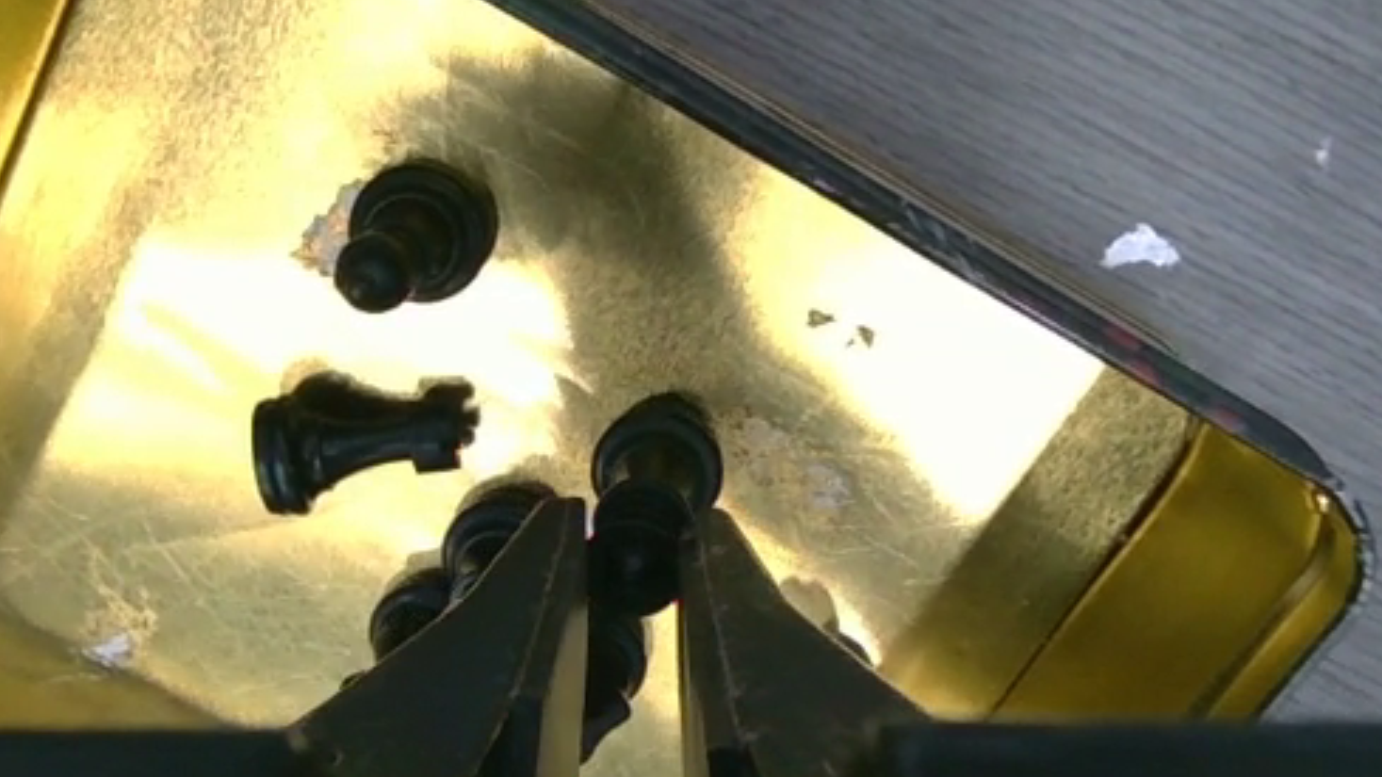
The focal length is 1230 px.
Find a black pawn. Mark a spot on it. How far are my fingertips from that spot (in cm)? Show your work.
Where the fingertips would meet: at (627, 536), depth: about 14.9 cm
Black pawn: at (414, 258), depth: about 16.3 cm
Forward = object depth - fingertip depth = 16.3 - 14.9 = 1.4 cm
Right of the fingertips: about -2.9 cm
Down from the fingertips: about -3.5 cm
Distance = sqrt(forward^2 + right^2 + down^2) = sqrt(1.4^2 + (-2.9)^2 + (-3.5)^2) = 4.8 cm
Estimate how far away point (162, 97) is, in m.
0.171
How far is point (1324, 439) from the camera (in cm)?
18.0
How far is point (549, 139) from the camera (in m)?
0.170
